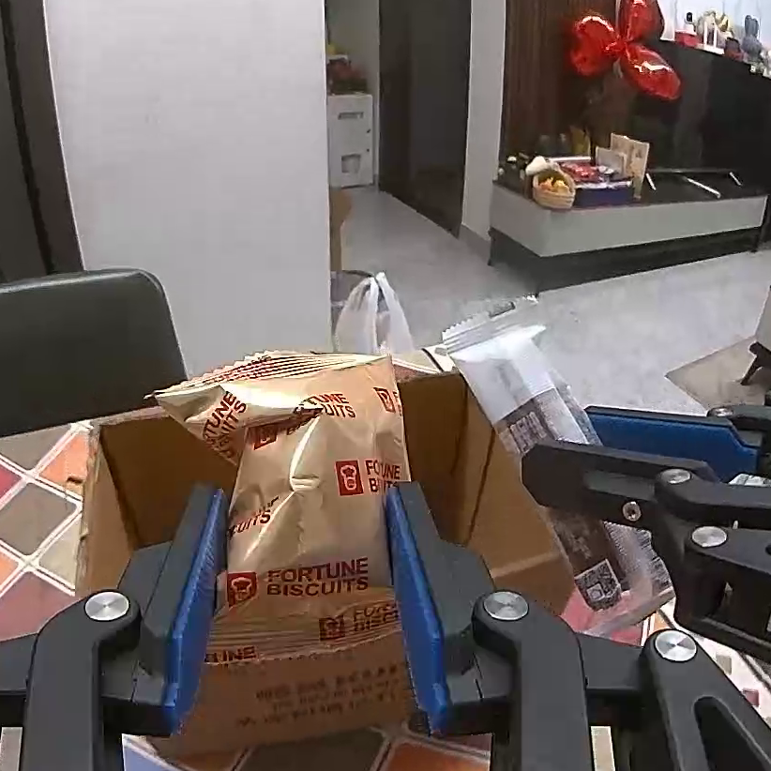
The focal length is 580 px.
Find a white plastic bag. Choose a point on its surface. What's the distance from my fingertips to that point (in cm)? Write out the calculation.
Where the fingertips would meet: at (303, 503), depth ≈ 13.1 cm
White plastic bag: at (370, 322), depth ≈ 158.3 cm
Forward = object depth - fingertip depth = 158.3 - 13.1 = 145.2 cm
Right of the fingertips ≈ 18.4 cm
Down from the fingertips ≈ -12.0 cm
Distance = √(forward² + right² + down²) = √(145.2² + 18.4² + (-12.0)²) = 146.9 cm
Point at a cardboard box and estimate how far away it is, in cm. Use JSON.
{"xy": [147, 461], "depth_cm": 32.7}
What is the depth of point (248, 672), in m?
0.21
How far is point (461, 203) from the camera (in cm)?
271.4
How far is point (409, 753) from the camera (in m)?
0.28
